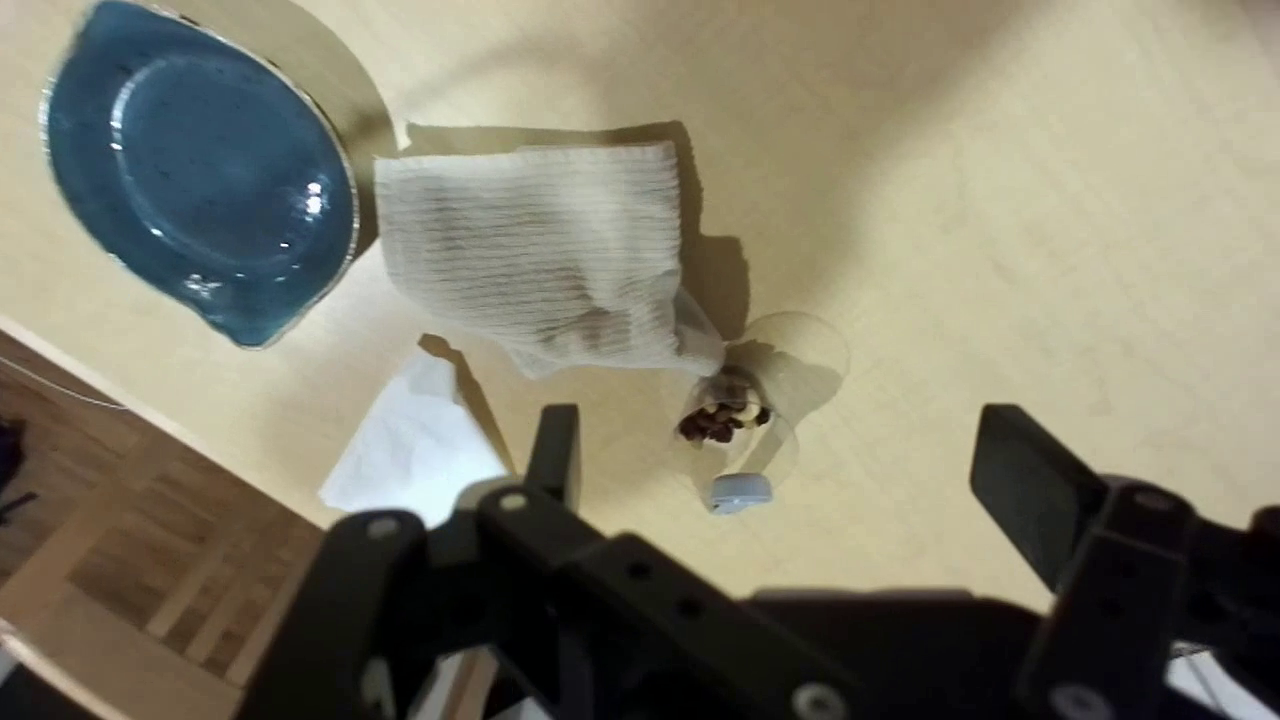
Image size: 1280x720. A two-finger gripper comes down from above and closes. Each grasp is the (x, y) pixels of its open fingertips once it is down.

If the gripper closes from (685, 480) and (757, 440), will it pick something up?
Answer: No

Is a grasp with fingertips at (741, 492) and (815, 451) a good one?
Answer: No

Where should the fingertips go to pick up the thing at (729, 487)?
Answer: [[686, 485], [795, 467]]

